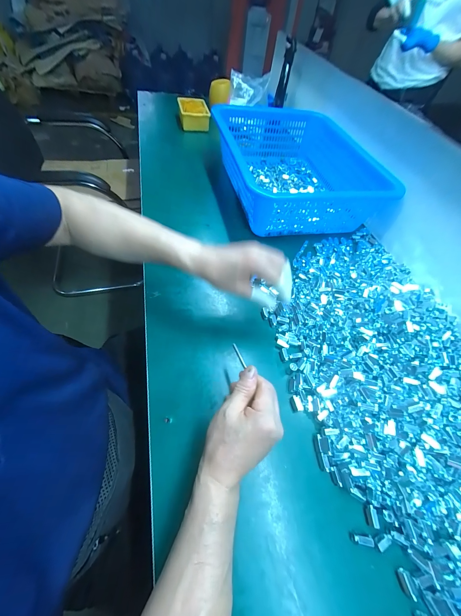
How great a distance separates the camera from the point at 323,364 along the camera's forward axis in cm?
37.5

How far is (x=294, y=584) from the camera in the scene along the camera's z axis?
9.94 inches

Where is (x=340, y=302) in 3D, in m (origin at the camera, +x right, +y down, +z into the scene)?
(0.198, -0.009, 0.428)

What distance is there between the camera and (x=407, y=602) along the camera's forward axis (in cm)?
25.3

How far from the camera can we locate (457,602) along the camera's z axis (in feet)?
0.823

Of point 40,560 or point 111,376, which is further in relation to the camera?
point 111,376

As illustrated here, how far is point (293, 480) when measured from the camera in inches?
11.96

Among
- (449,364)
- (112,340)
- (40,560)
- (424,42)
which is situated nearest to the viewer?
(40,560)

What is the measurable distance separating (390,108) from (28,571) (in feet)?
4.123

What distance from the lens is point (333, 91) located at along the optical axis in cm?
86.1

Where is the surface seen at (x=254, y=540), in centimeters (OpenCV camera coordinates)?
(2.7, 25.9, 26.5)

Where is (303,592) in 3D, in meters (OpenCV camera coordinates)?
(0.077, 0.299, 0.251)

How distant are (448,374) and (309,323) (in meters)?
0.217

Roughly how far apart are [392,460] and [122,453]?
0.358m

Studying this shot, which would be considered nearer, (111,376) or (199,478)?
(199,478)

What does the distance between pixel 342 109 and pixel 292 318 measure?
3.161 ft

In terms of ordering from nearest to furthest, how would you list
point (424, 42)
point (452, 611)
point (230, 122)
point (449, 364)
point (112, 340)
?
point (452, 611)
point (449, 364)
point (112, 340)
point (230, 122)
point (424, 42)

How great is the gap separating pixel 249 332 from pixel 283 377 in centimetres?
9.5

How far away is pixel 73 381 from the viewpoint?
0.310 metres

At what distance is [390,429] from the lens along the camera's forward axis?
0.313 metres

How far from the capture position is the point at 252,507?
28.1 cm

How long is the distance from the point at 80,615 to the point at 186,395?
331mm

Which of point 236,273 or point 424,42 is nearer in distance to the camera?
point 236,273
